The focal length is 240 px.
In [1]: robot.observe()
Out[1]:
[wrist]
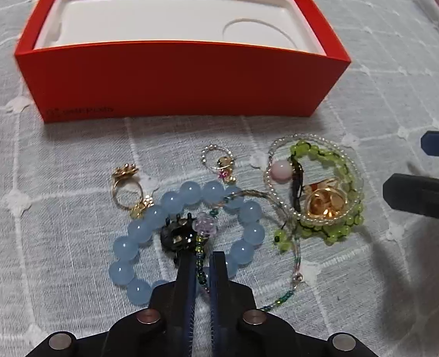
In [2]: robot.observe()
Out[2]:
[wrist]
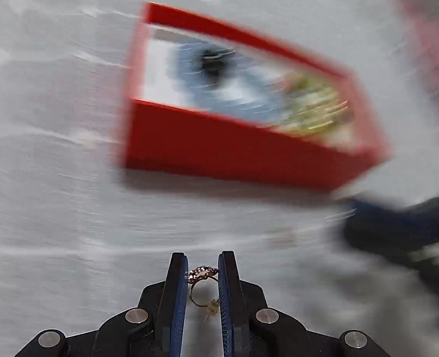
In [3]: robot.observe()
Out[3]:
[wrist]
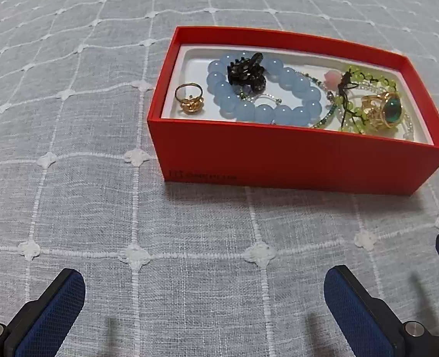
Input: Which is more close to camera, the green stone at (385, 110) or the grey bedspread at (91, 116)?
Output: The green stone
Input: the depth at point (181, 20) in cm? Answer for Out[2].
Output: Around 16.5cm
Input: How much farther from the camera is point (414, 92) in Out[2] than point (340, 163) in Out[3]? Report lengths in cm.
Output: 31.2cm
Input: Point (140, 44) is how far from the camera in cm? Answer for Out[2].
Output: Around 15.1cm
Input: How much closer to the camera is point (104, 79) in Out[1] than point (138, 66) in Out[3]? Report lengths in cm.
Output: 10.8cm
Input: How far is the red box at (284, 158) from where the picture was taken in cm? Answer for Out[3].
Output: Around 14.9cm
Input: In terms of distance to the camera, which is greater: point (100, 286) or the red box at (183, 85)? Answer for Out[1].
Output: The red box at (183, 85)
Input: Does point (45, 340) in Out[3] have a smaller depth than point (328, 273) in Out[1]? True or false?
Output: True
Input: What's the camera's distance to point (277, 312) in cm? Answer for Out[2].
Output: Around 7.6cm
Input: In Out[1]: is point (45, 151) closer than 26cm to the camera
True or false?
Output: True
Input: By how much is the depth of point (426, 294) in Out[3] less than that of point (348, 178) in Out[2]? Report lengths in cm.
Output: 6.7cm
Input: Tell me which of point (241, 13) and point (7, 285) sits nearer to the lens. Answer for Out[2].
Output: Point (7, 285)
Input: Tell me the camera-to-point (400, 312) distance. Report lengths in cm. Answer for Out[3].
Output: Around 13.0cm
